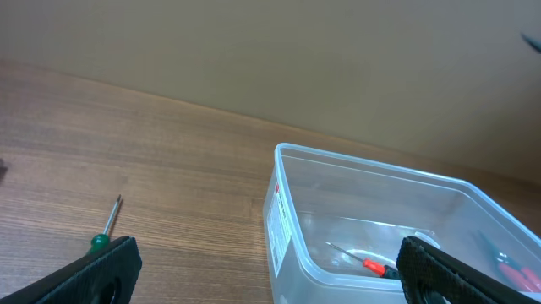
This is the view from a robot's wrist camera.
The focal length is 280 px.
**Distance and direction, both horizontal and vertical, from the gripper's aim to the red-handled screwdriver at pixel (385,271), in inches?**
5.5 inches right; 8.0 inches down.

**In which direction and by how much should the end effector translate sideways to align with the container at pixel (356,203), in inches?**
4.8 inches right.

**Robot, how far forward along the approach axis is the container from your fingertips, in inches?**
9.9 inches.

